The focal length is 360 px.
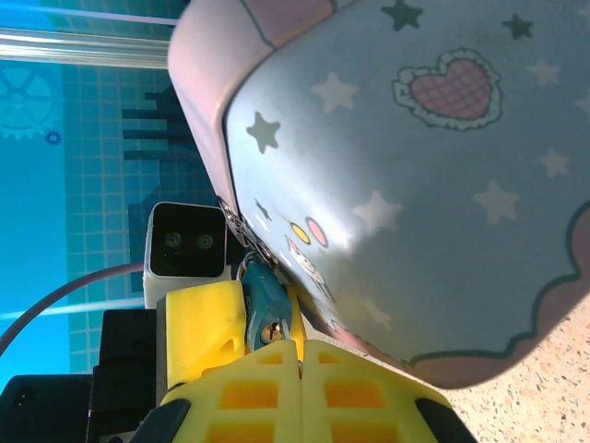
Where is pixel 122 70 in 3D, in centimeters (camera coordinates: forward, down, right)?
(72.8, -31.5, -35.5)

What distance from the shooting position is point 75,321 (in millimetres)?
660

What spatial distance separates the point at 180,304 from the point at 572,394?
17.8cm

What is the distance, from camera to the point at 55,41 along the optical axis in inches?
26.25

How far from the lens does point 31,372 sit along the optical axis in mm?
636

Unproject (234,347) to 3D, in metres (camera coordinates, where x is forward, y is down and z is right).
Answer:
(0.119, 0.040, -0.020)

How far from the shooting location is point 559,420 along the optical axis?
171 mm

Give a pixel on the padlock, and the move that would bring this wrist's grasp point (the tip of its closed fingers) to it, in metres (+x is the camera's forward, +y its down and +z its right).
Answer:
(263, 297), offset (0.021, -0.012, -0.012)

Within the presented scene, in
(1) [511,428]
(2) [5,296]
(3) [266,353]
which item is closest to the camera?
(3) [266,353]

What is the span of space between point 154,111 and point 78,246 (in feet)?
1.004

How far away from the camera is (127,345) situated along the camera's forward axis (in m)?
0.169

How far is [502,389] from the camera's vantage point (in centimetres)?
20.2

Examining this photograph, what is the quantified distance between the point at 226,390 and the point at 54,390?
0.187 metres

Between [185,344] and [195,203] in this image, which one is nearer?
[185,344]

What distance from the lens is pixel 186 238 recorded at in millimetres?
202

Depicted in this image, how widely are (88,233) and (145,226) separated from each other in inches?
4.00

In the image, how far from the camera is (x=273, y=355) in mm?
81

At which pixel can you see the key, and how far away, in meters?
(284,329), 0.114 meters

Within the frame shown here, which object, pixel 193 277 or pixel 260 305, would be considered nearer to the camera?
pixel 260 305
